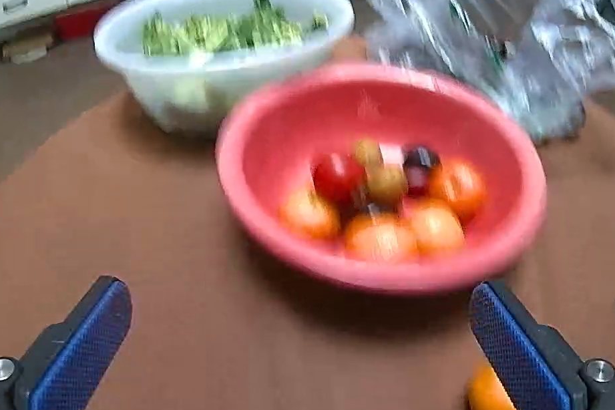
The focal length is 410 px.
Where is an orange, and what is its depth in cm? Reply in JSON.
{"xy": [492, 409], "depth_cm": 14.3}
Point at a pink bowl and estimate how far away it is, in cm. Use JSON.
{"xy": [270, 141], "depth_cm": 27.7}
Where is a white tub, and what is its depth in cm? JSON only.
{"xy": [184, 93], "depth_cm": 29.3}
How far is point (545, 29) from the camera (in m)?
0.282
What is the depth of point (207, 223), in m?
0.270
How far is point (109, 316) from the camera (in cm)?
9.4
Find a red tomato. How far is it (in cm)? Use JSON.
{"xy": [336, 174], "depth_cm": 23.5}
